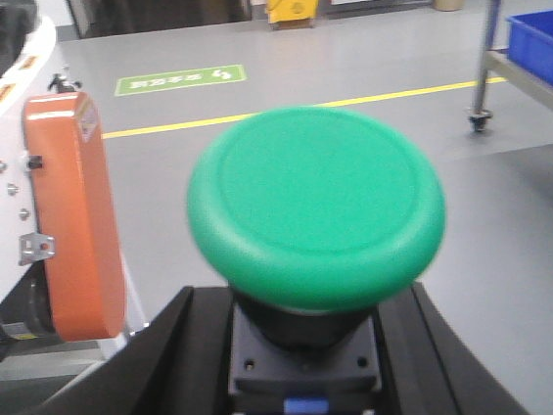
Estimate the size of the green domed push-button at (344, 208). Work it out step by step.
Real size ~ 4.1 cm
Opposite edges: (188, 208), (443, 208)
Size in pixels = 443 - 188 = 255 px
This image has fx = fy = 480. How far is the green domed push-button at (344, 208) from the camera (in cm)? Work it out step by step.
Distance from the camera = focal length * real size / size in pixels = 480 * 4.1 / 255 = 7.7 cm
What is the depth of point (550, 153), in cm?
208.7
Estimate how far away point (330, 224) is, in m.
0.075
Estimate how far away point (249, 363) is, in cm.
9.8
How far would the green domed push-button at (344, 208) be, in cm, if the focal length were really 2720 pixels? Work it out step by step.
Distance from the camera = focal length * real size / size in pixels = 2720 * 4.1 / 255 = 43.7 cm
